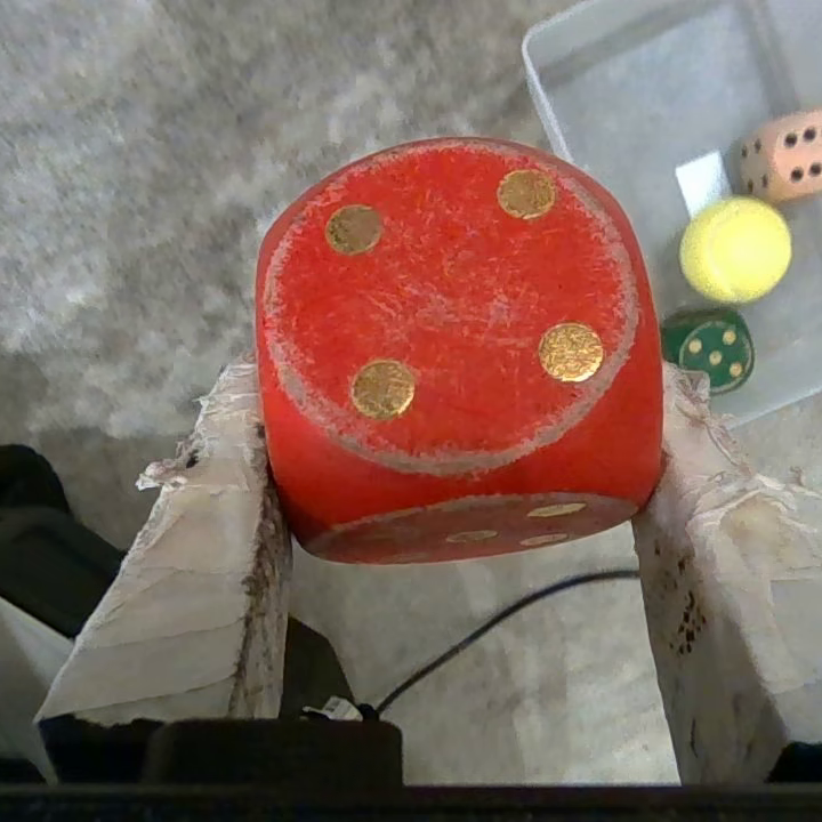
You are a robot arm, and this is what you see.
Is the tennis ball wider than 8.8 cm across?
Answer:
Nope
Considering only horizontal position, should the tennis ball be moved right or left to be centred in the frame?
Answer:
Left
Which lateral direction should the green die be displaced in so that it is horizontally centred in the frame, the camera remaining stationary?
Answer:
Left
